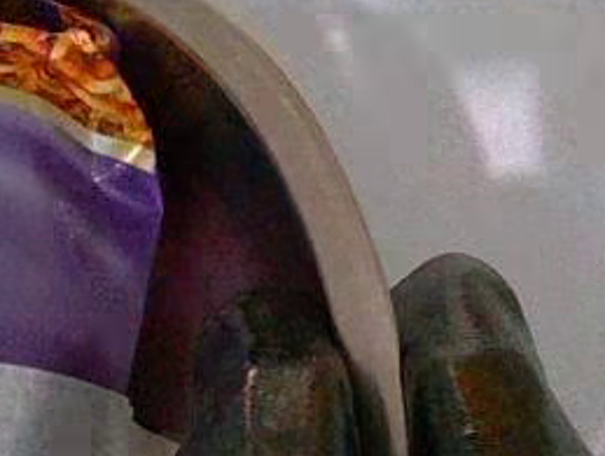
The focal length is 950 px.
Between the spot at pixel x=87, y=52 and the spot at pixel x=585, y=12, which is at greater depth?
spot at pixel x=585, y=12
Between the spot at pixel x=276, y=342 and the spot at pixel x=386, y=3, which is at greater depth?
spot at pixel x=386, y=3
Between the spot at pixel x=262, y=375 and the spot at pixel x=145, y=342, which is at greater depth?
spot at pixel x=145, y=342
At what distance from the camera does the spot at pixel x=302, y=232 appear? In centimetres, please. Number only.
9.4
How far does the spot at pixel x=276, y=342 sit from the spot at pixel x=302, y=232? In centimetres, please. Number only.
1.5
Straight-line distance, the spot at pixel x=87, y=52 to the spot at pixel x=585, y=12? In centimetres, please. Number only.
8.8
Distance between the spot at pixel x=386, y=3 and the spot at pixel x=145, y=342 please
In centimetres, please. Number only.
9.7
